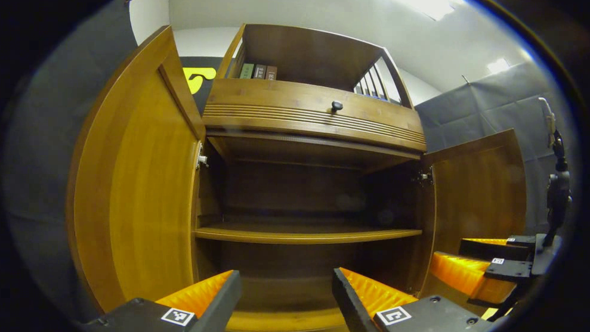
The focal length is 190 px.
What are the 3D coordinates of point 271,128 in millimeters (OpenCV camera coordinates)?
(-46, -87, 380)

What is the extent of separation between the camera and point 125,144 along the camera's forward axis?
0.308 ft

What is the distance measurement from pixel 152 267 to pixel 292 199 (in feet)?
1.96

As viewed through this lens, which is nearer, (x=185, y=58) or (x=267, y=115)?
(x=267, y=115)

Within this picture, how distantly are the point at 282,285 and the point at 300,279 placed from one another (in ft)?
0.29

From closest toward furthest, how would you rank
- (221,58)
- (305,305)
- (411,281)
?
(411,281) < (305,305) < (221,58)

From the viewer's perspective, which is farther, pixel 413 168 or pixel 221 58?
pixel 221 58

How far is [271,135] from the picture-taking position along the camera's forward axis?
15.37 inches

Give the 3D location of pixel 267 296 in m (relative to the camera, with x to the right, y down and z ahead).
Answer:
(-0.086, 0.493, 0.493)

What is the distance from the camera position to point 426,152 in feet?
1.46

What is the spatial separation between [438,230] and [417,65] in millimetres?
2350

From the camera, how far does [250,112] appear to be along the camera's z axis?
0.38 m

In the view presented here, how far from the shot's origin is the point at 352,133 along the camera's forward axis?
16.14 inches

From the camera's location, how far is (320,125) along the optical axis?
40.1 centimetres

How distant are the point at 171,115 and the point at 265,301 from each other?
0.62 metres

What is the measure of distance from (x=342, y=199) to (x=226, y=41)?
138.8 cm

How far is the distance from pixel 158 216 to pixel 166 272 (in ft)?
0.27

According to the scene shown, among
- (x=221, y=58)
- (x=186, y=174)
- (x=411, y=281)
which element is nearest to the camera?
(x=186, y=174)

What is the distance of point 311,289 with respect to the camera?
55.5cm

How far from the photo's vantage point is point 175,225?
0.668 feet

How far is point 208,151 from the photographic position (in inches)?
15.49

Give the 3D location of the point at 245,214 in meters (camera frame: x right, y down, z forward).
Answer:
(-0.184, 0.206, 0.673)

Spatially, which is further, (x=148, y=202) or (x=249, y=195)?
(x=249, y=195)
